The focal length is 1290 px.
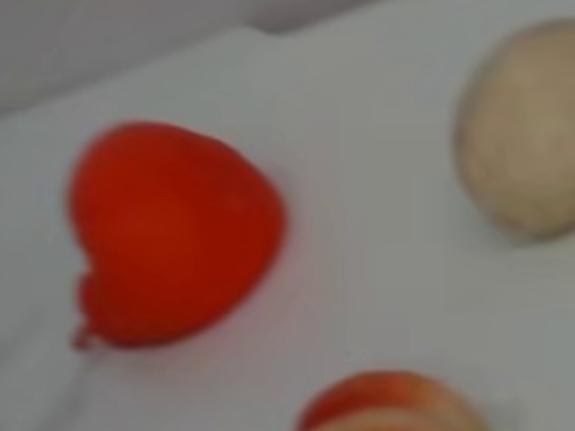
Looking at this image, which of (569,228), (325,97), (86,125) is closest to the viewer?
(569,228)

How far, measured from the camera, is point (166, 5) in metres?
0.640

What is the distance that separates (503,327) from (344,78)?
19.4cm

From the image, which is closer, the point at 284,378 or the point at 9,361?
the point at 284,378

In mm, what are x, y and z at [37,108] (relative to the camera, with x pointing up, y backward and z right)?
(61, -755, -141)

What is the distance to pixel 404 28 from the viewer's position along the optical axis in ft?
1.694

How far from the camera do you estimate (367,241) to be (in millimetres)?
430

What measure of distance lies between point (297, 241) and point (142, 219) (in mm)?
57

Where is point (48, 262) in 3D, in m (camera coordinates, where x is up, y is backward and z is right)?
(-0.021, -0.596, -0.107)

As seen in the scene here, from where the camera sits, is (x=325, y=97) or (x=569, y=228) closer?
(x=569, y=228)

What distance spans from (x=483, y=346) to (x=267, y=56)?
26.9 centimetres

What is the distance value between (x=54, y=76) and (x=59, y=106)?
0.022 meters

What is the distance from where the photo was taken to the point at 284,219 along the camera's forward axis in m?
0.459

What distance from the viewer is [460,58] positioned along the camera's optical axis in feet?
1.540

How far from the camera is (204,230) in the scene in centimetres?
43.6

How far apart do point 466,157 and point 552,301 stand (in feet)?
0.155

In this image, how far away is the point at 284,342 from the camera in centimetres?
42.1

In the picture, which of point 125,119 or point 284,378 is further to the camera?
point 125,119

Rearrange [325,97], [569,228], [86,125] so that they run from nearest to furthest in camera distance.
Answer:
[569,228] → [325,97] → [86,125]

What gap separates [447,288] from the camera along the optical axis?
1.253 ft

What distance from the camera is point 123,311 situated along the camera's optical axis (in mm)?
454

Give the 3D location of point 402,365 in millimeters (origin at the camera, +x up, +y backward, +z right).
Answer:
(-43, -371, 33)

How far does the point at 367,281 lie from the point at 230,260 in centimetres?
5.2
